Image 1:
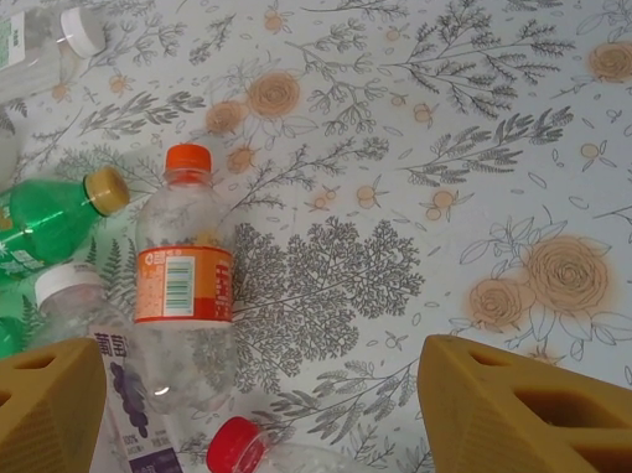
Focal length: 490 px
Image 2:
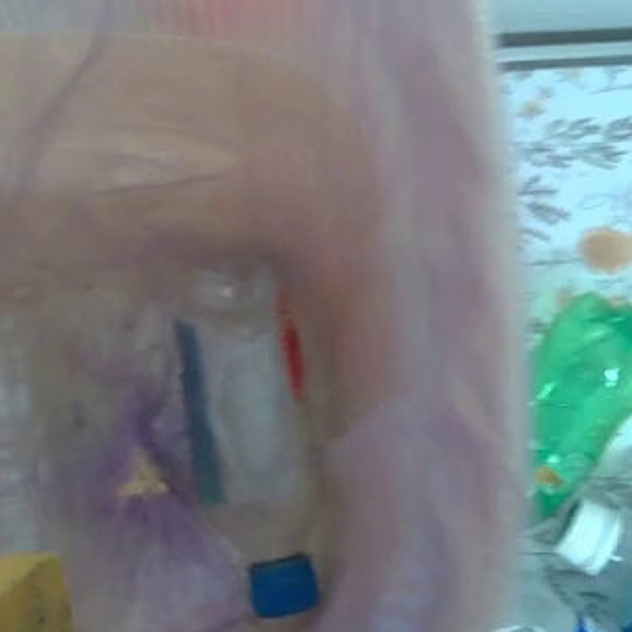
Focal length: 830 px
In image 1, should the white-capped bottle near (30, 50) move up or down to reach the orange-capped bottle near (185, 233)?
down
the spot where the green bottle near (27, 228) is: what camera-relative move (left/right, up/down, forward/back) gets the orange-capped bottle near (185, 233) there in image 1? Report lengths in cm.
left 10.5 centimeters, up 0.1 centimeters, forward 2.4 centimeters
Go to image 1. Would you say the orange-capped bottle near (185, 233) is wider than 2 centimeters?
yes
